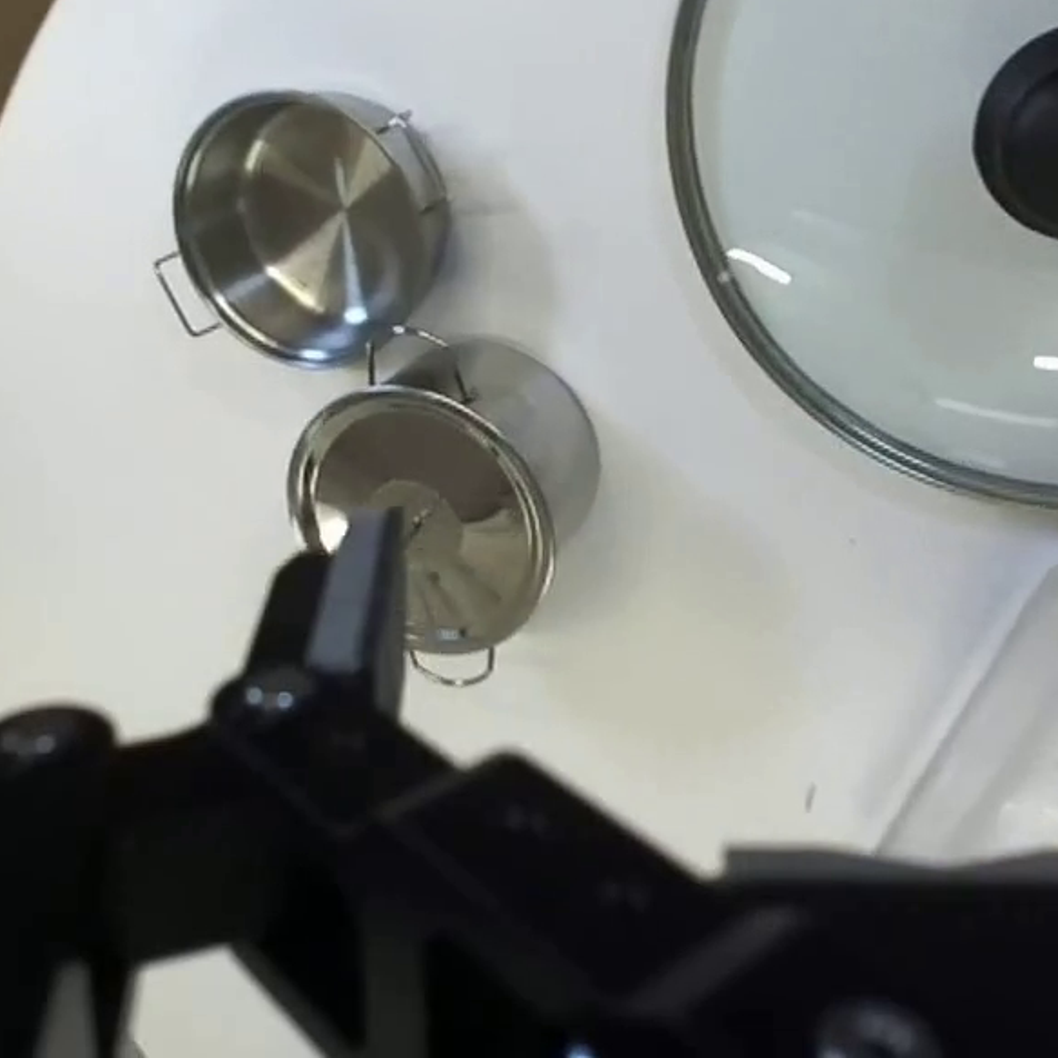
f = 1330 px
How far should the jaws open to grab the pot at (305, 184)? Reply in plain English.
Edge to edge, the pot at (305, 184) spans 10.0 centimeters.
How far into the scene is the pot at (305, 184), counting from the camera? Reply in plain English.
The distance between the lens and the pot at (305, 184) is 48.9 centimeters.
